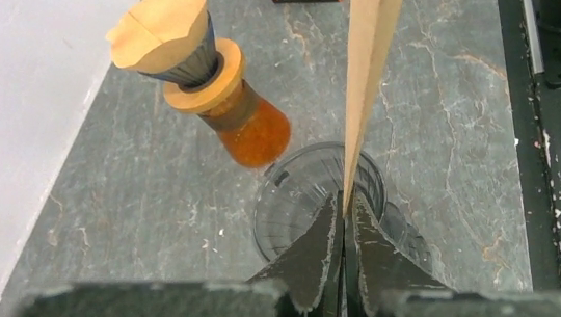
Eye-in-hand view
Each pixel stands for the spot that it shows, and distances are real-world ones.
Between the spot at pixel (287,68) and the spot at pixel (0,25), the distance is 17.5 inches.
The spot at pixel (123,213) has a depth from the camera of 26.7 inches.
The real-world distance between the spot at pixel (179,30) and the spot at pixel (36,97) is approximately 18.3 inches.
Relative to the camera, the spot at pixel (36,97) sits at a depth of 31.1 inches.
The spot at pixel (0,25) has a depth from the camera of 29.5 inches.
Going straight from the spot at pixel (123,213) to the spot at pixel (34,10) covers 15.2 inches.
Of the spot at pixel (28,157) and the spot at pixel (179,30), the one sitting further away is the spot at pixel (28,157).
